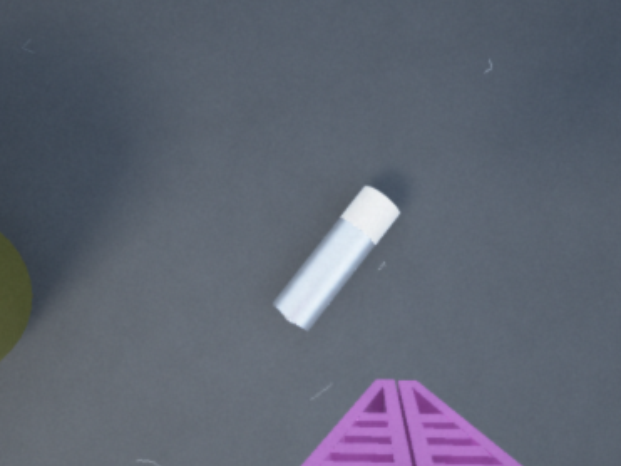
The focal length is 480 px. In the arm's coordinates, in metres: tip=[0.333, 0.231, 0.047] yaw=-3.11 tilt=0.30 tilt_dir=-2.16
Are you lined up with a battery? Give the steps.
Battery: pixel (335, 258)
Going straight down, the gripper lands at: (322, 324)
Error right in the image: about 0.003 m
Error up in the image: about 0.032 m
Image right, in the arm's axes = (cos(yaw), sin(yaw)) = (cos(-3.11), sin(-3.11)) = (-1.000, -0.032)
Image up, in the arm's axes = (-sin(yaw), cos(yaw)) = (0.032, -1.000)
Move = error right * image right + error up * image up = 0.003 * (-1.000, -0.032) + 0.032 * (0.032, -1.000) = (-0.002, -0.032) m
Goal = tip + move = (0.333, 0.231) + (-0.002, -0.032) = (0.331, 0.199) m
Distance to move = sqrt((-0.002)^2 + (-0.032)^2) = 0.032 m
Lined up (within 0.02 m)? 0.032 >= 0.02, so no
